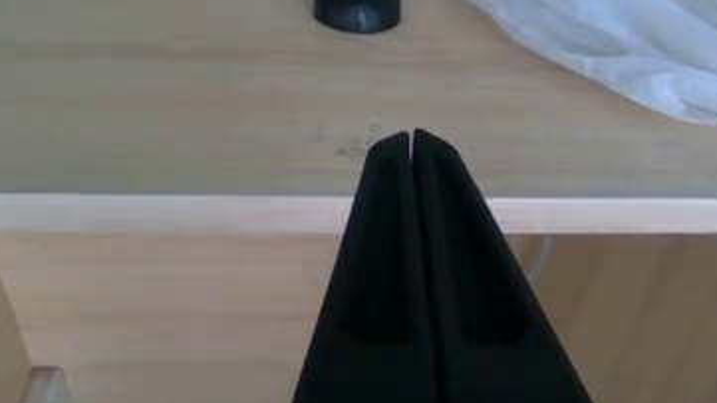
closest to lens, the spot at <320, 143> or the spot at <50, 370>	the spot at <320, 143>
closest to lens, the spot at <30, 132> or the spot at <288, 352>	the spot at <30, 132>
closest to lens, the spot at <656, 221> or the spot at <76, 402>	the spot at <656, 221>
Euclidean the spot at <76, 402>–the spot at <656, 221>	106.1 cm
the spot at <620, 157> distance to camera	28.7 cm
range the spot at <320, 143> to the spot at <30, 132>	12.0 cm
